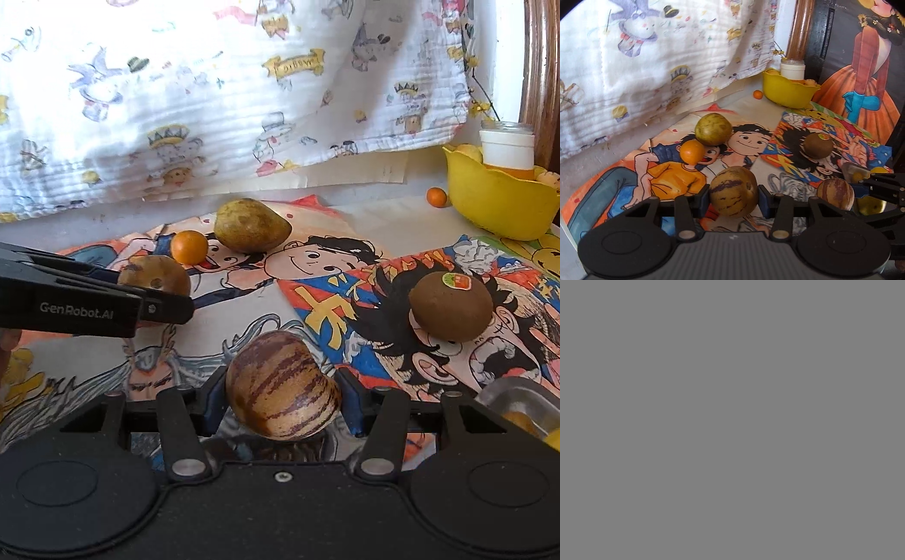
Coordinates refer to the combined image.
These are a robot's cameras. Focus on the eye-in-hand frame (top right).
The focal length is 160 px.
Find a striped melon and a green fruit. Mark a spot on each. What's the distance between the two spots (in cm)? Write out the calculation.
Striped melon: pixel (733, 191), depth ≈ 12.3 cm
Green fruit: pixel (713, 128), depth ≈ 23.2 cm
Difference in the image plane ≈ 7.0 cm
Depth difference = 23.2 − 12.3 = 10.9 cm
Total distance = √(difference in the image plane² + depth difference²) = √(7.0² + 10.9²) = 13.0 cm
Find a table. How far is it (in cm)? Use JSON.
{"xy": [747, 101], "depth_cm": 48.1}
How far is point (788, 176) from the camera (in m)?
0.225
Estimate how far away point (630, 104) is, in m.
0.122
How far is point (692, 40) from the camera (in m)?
0.146
